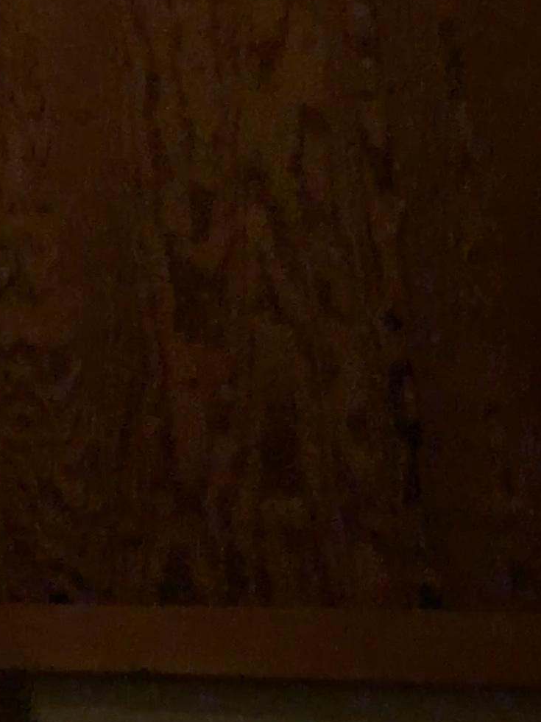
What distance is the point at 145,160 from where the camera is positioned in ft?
5.53

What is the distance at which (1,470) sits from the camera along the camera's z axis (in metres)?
1.80

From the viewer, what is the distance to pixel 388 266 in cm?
160

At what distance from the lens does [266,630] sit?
67.4 inches

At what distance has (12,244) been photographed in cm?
176

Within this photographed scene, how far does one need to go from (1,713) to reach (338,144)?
101cm

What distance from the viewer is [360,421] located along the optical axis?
164cm

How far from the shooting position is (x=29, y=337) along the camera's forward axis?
1766 millimetres

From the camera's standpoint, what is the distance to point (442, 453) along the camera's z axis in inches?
63.5

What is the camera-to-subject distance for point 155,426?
1724 millimetres

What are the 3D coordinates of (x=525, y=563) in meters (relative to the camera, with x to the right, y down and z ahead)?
(0.34, 0.27, 1.60)

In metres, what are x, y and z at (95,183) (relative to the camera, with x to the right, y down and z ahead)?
(-0.26, -0.26, 1.71)

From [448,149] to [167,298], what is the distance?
455mm

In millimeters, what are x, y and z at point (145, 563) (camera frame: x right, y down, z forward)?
(-183, 294, 1755)
